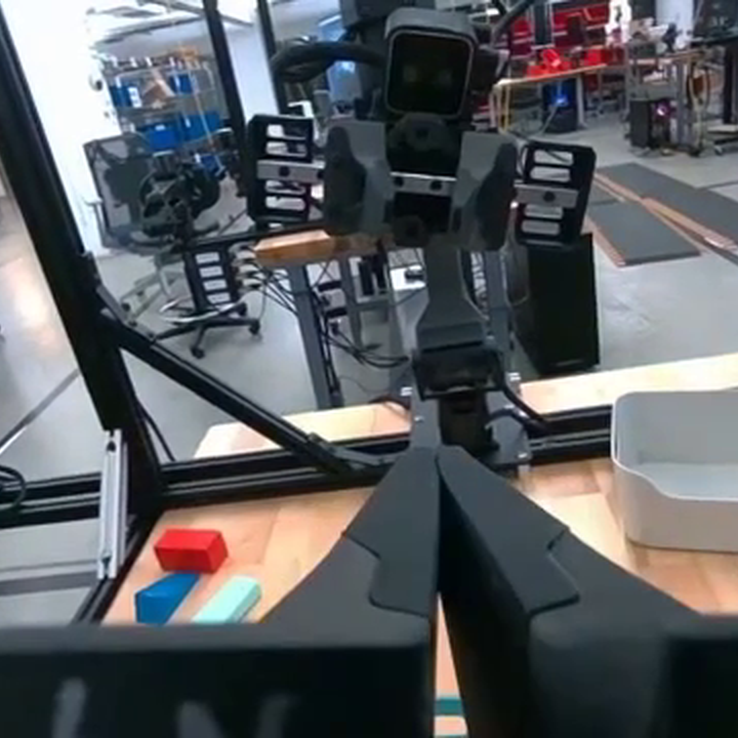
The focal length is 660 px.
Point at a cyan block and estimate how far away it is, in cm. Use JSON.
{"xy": [230, 603], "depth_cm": 55.7}
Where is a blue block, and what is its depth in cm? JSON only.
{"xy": [158, 601], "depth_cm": 57.9}
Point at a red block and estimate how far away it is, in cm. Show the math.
Pixel: (189, 550)
Edges: (154, 548), (226, 552)
Apparent span = √((226 − 154)² + (552 − 548)²) = 72 px
Physical span ≈ 6.8 cm
Distance = focal length × physical span / apparent span = 660 × 6.8 / 72 = 62.3 cm
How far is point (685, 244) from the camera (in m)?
3.561
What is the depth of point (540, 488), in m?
0.643
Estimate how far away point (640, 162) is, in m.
5.329
